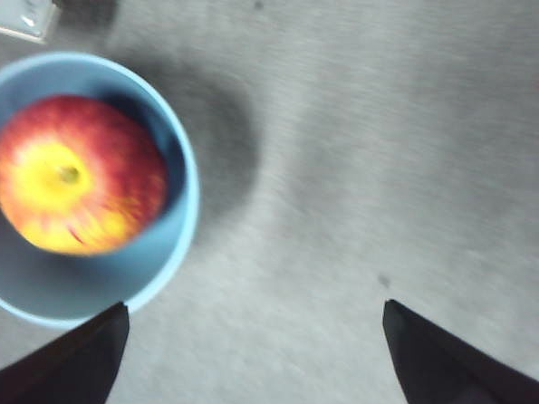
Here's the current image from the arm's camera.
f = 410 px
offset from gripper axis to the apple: left by 7.6 cm; up by 2.3 cm
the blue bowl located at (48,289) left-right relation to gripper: left
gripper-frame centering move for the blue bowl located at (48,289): left by 10.4 cm; down by 3.6 cm
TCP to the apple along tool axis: 6.5 cm
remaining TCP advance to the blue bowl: 7.3 cm
